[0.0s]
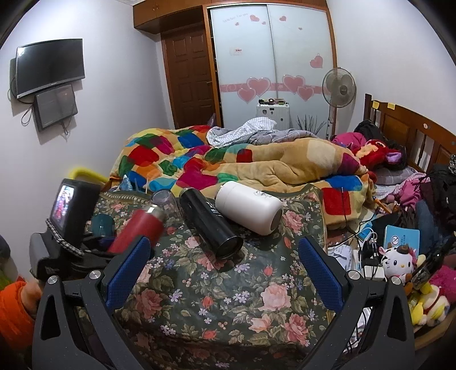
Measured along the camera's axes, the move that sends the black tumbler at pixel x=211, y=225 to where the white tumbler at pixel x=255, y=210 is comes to 3.4 inches to the right, 1.1 inches up and 0.1 inches forward.
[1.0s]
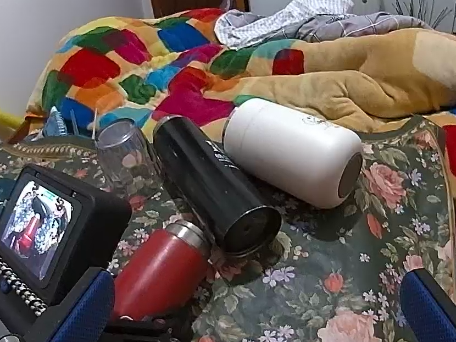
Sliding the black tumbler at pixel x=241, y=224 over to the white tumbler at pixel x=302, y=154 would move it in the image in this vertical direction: up.
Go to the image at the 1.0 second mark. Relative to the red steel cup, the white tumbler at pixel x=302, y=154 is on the right in the image.
